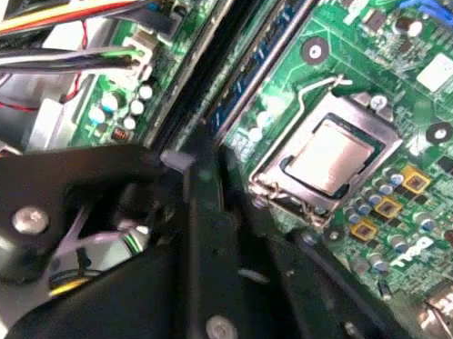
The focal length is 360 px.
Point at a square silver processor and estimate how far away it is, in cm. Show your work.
Pixel: (333, 155)
Edge pixels: (312, 186), (348, 132)
Span in pixels = √((348 − 312)² + (186 − 132)²) = 65 px
Physical span ≈ 3.3 cm
Depth = focal length × physical span ÷ span in pixels = 360 × 3.3 ÷ 65 = 18.3 cm
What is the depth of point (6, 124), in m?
0.206
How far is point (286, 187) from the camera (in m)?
0.190
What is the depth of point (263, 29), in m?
0.153
